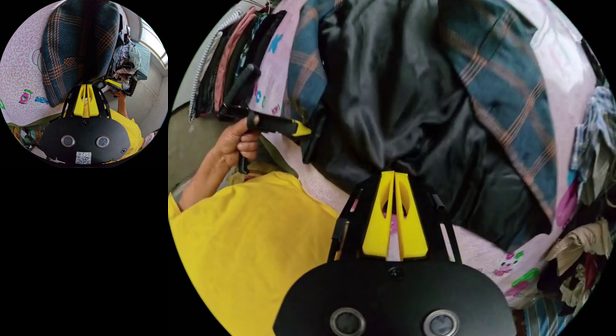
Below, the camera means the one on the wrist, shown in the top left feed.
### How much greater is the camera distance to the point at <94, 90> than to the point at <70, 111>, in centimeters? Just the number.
3.8

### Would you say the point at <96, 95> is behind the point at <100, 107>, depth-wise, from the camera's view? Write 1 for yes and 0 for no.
1

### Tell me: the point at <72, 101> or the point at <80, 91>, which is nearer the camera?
point at <72, 101>

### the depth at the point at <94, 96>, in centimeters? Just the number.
9.0

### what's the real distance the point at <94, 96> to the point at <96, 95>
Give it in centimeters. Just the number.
0.4

